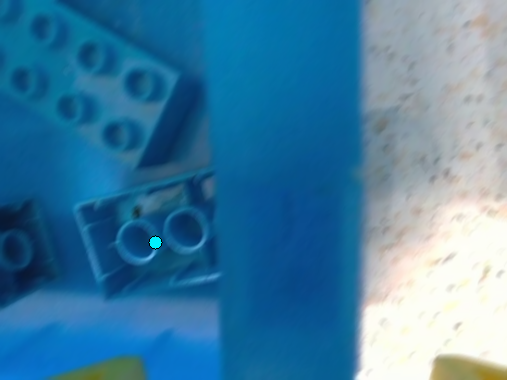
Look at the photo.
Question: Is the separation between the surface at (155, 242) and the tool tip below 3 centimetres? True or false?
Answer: false

